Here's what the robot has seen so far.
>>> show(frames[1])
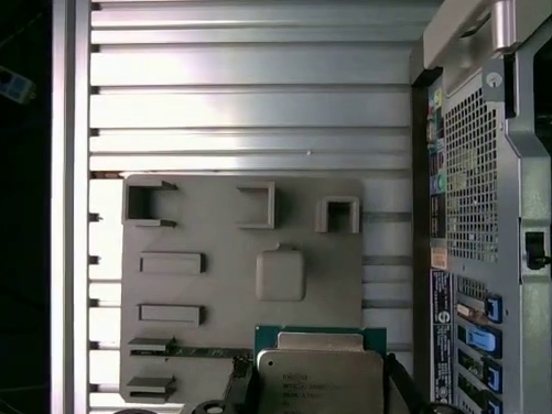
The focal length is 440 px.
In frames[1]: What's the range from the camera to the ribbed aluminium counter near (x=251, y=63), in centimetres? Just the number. 40.9
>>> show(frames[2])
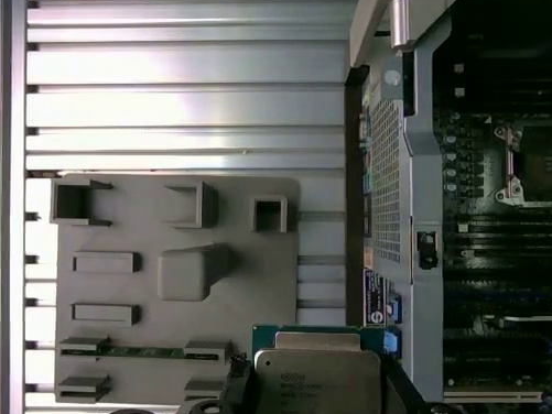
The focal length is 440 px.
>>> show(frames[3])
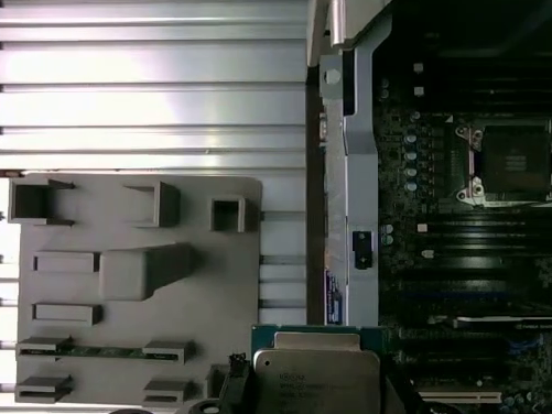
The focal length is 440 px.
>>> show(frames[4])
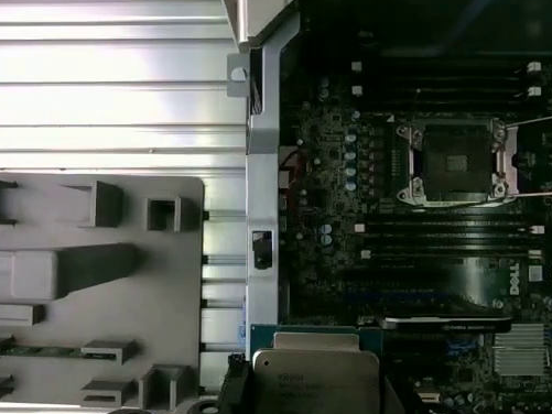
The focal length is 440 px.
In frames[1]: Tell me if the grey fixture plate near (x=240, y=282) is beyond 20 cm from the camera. yep
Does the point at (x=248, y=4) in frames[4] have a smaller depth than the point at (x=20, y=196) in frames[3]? yep
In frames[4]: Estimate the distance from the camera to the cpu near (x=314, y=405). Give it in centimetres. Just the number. 14.0
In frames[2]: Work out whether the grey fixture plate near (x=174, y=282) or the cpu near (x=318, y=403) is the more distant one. grey fixture plate
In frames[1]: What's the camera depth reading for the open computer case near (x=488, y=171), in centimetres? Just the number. 26.5
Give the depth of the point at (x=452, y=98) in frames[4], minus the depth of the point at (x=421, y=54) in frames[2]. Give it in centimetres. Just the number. 12.8
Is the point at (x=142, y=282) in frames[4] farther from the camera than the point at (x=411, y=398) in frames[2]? yep
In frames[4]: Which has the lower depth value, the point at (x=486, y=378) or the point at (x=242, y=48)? point at (x=242, y=48)
